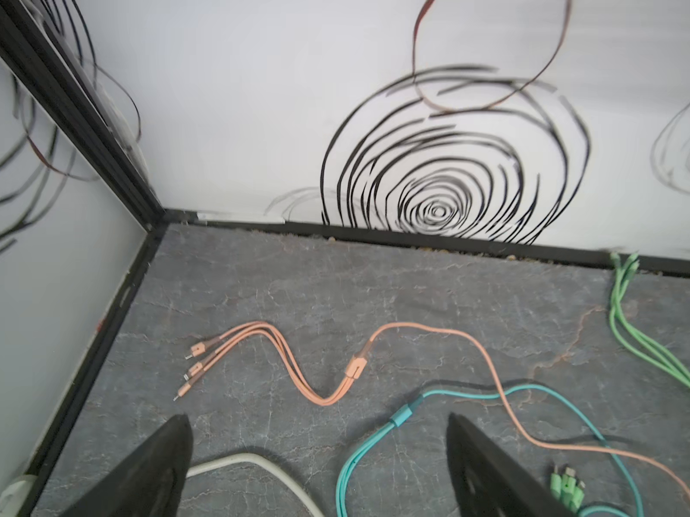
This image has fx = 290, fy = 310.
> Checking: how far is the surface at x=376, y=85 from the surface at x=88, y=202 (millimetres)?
373 millimetres
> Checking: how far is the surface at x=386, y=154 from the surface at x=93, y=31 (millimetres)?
331 millimetres
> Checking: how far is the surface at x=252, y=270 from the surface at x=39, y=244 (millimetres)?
229 millimetres
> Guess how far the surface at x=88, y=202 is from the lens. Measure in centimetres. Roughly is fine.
34 centimetres
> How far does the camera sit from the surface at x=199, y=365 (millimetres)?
305 millimetres
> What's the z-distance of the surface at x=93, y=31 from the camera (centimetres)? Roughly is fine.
27 centimetres
